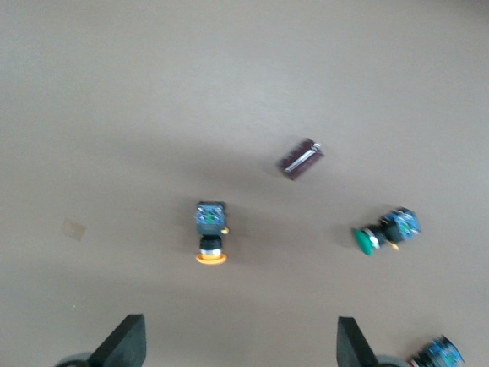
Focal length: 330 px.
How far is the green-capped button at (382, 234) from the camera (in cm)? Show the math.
Physical size ~ 8.4 cm
Endpoints: (358, 246), (417, 218)
Apparent size = sqrt((417 - 358)**2 + (246 - 218)**2) = 65 px
Distance = focal length * physical size / apparent size = 330 * 8.4 / 65 = 42.6 cm
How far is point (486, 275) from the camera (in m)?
0.473
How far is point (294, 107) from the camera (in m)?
0.414
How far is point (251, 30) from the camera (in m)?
0.393
